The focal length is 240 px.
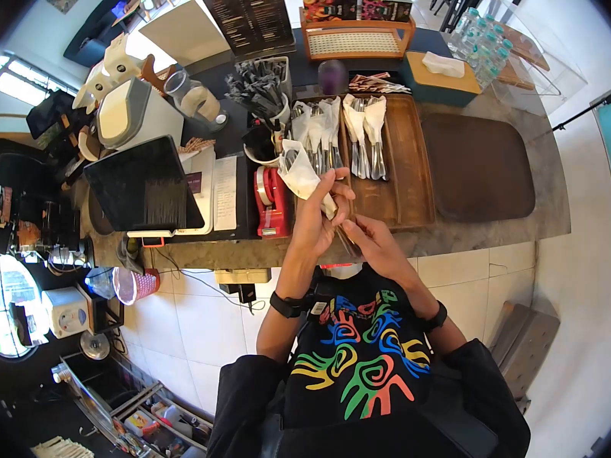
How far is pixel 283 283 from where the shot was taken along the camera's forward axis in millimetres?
360

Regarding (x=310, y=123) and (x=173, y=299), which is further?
(x=173, y=299)

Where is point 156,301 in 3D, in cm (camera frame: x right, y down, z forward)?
(-134.6, 64.7, 173.3)

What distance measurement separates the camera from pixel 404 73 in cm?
51.7

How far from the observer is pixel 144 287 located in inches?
58.67

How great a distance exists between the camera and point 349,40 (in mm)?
570

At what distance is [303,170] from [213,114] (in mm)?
287

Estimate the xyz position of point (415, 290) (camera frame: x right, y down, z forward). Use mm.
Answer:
(172, 97, 332)

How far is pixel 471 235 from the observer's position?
1.694 feet

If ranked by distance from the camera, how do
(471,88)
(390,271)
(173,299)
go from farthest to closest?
1. (173,299)
2. (471,88)
3. (390,271)

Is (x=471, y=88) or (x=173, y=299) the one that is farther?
(x=173, y=299)

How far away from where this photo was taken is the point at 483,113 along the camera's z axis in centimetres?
51.7

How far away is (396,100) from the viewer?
55.0 cm

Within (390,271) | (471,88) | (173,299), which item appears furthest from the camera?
(173,299)

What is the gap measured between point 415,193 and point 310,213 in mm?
350

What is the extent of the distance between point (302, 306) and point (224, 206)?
0.280 meters

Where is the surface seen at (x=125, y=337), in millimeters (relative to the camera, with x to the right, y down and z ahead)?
(-2046, 1217, 1858)

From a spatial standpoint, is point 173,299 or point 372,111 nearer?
point 372,111

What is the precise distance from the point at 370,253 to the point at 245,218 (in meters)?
0.282

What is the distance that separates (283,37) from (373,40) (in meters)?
0.294

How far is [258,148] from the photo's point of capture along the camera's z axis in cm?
48.7

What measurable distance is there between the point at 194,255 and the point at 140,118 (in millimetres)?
407

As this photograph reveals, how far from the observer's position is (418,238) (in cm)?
53.3
